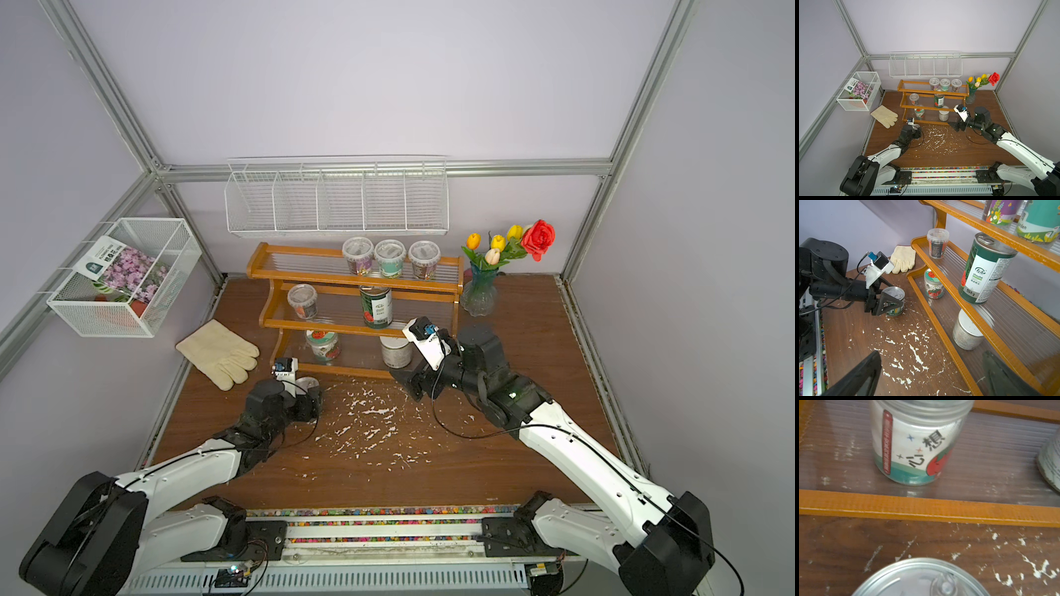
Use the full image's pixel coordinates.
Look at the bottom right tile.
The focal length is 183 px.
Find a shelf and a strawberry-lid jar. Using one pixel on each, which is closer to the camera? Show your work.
Shelf: at (938, 509), depth ≈ 17.3 cm
Strawberry-lid jar: at (918, 421), depth ≈ 12.6 cm
Comparison: 12.6 < 17.3
Closer to the camera: strawberry-lid jar
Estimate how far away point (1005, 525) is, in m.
0.20
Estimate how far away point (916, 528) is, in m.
0.18
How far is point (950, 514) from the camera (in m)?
0.17
